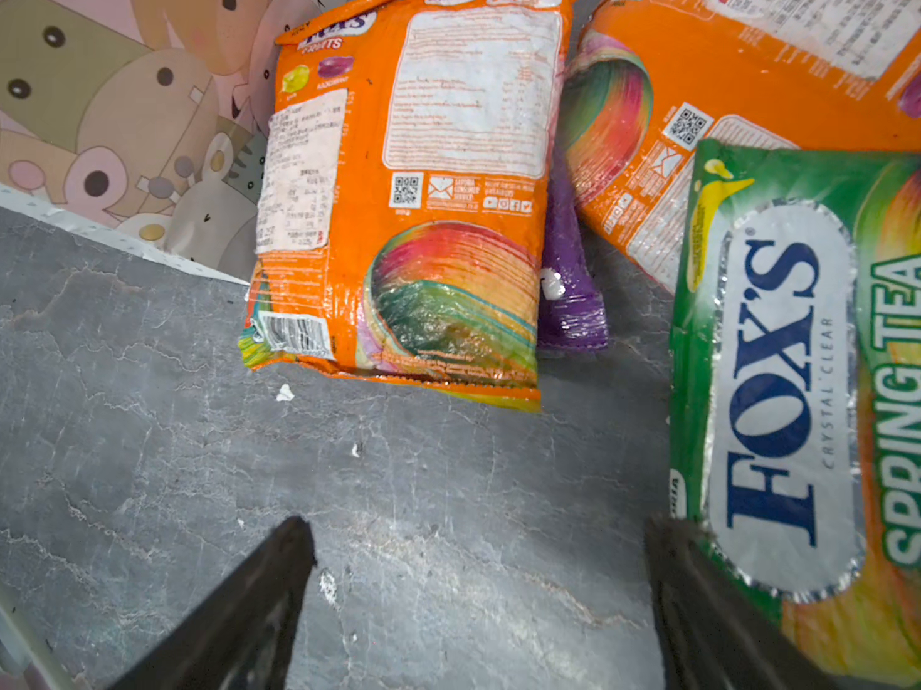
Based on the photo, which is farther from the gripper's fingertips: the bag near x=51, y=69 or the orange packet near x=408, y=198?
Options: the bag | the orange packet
the bag
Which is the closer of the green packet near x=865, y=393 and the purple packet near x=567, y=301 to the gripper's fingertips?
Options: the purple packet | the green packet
the purple packet
